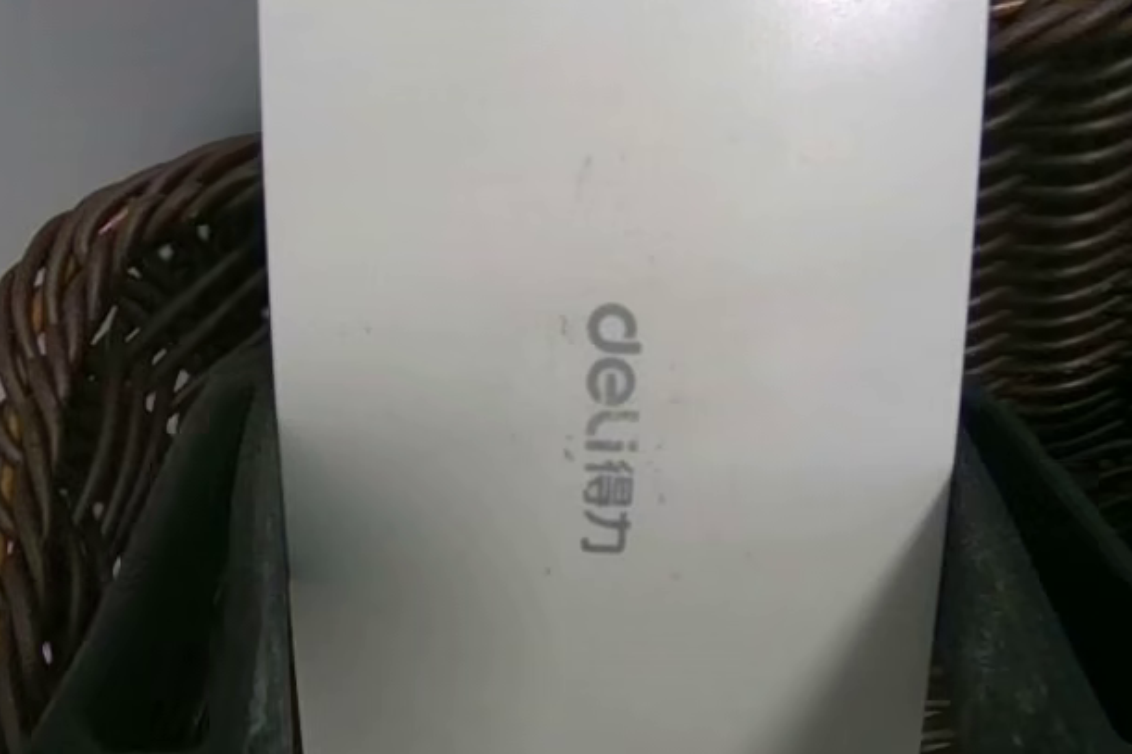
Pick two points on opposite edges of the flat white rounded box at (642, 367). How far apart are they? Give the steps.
Physical size ~ 5.7 cm
Opposite edges: (275, 367), (960, 367)
Size in pixels = 960 - 275 = 685 px
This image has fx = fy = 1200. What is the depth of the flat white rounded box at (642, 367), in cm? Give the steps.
Depth = focal length * physical size / size in pixels = 1200 * 5.7 / 685 = 10.0 cm
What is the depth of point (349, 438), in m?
0.104
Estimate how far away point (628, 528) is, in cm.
10.4
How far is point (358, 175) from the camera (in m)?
0.098
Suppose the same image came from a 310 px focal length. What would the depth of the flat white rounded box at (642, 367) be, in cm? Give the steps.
Depth = focal length * physical size / size in pixels = 310 * 5.7 / 685 = 2.6 cm
